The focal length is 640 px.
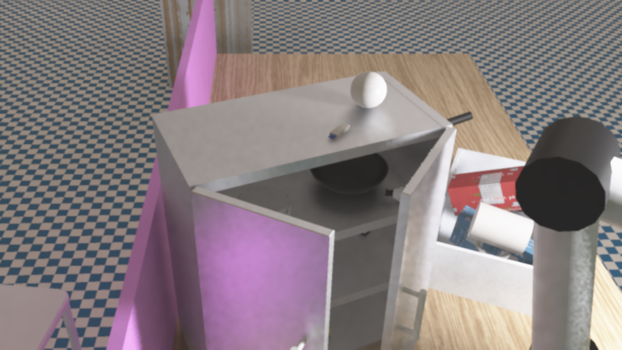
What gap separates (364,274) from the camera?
1125 millimetres

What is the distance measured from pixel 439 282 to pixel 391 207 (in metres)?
0.352

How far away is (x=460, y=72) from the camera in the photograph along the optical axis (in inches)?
86.80

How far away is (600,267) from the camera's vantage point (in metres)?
1.404

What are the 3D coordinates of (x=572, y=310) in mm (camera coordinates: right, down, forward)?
(352, 183, 859)

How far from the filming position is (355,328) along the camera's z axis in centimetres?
121.8

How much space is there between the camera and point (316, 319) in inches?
32.80

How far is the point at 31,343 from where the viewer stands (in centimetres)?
176.7

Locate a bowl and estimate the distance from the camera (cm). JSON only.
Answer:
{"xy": [352, 174], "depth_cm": 111.0}

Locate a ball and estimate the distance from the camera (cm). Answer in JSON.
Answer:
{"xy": [368, 89], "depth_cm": 97.0}

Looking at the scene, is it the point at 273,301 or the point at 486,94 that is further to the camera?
the point at 486,94

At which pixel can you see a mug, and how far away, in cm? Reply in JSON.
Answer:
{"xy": [500, 230], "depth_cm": 123.9}

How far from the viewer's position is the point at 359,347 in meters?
1.180

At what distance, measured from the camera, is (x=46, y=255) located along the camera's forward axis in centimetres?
273.8

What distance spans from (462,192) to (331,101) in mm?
487

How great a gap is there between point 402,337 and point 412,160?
29.4cm

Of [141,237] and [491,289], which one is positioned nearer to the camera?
[141,237]

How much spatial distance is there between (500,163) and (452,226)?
7.80 inches

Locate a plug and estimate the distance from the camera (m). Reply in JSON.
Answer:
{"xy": [339, 130], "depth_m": 0.933}

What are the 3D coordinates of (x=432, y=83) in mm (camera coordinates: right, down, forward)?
(407, -305, 2128)

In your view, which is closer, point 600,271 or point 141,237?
point 141,237
